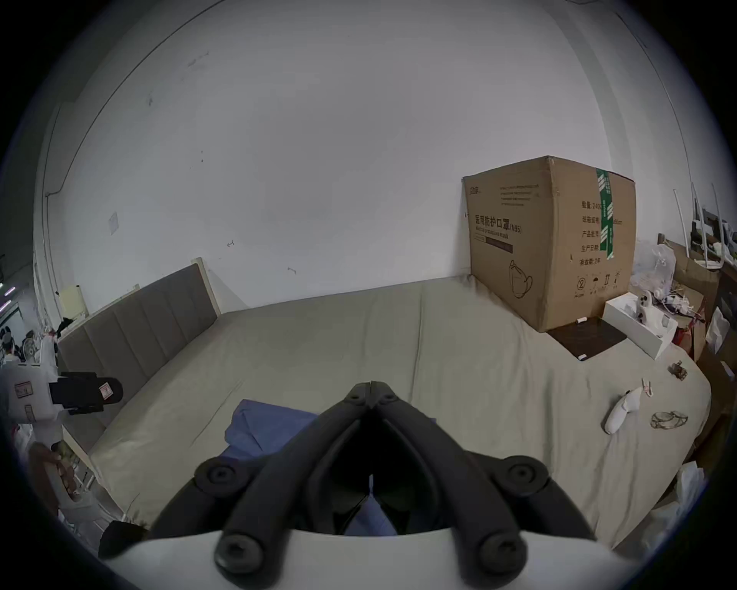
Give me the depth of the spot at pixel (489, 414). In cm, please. 33.7 cm
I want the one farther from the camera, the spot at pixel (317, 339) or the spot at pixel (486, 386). the spot at pixel (317, 339)
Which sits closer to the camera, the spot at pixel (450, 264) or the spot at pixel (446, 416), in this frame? the spot at pixel (446, 416)
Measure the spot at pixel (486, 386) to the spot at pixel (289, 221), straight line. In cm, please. 104.9 cm
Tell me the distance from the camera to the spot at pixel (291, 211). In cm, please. 98.2 cm
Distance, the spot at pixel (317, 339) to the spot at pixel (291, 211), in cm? 65.7 cm
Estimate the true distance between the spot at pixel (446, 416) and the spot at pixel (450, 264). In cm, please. 85.1 cm
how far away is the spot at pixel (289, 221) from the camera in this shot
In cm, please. 100.1 cm
